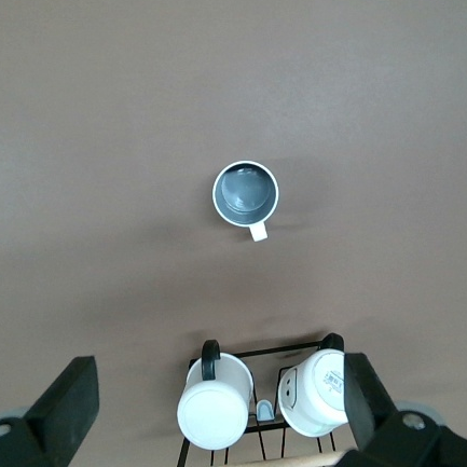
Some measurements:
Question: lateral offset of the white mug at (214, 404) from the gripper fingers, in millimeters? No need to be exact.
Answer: Left by 29 millimeters.

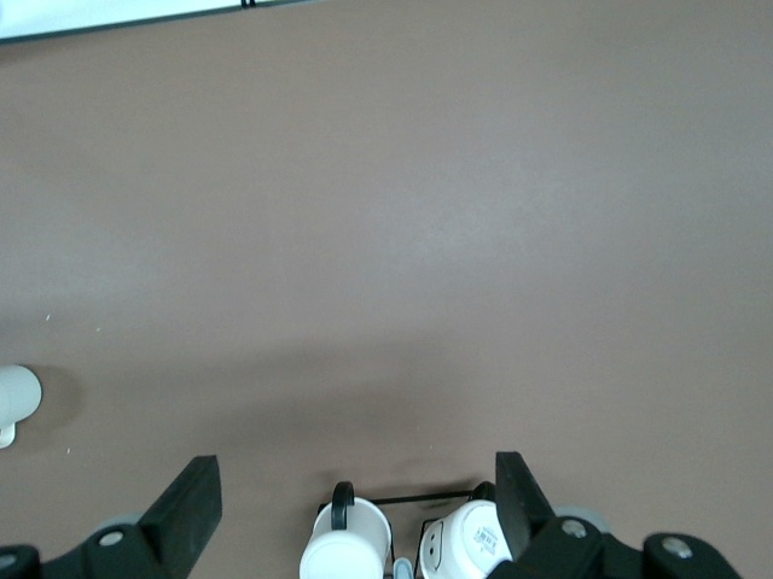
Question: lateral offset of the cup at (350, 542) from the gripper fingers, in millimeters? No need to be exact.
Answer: Left by 27 millimeters.

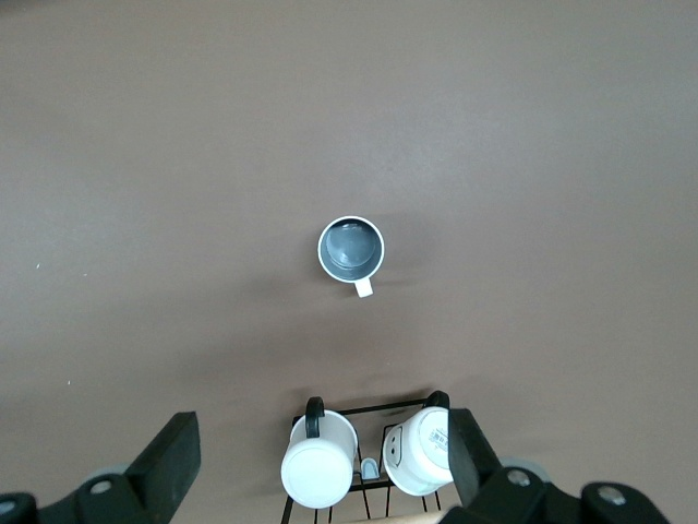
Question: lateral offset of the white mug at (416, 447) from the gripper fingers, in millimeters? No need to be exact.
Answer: Right by 92 millimeters.

